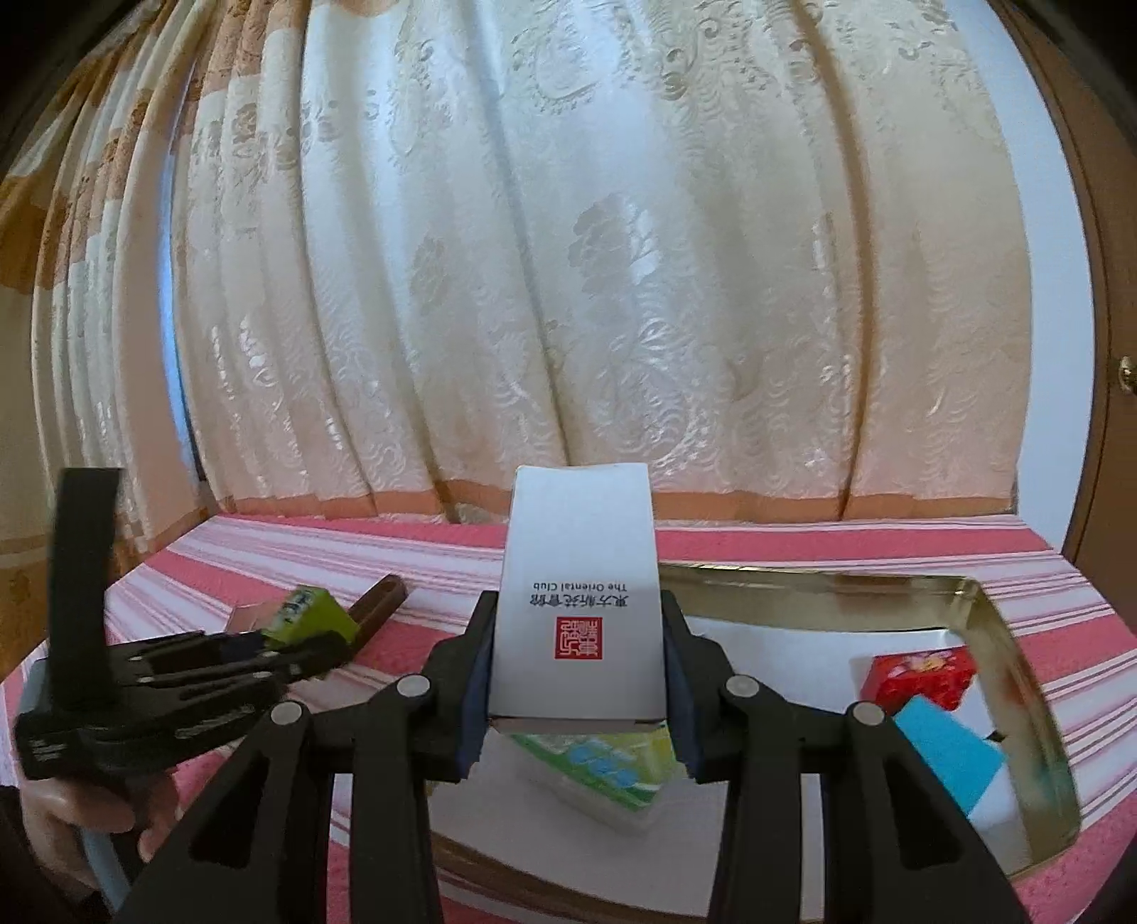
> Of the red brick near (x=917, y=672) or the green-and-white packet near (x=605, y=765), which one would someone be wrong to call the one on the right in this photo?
the green-and-white packet
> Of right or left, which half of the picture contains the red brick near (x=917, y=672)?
right
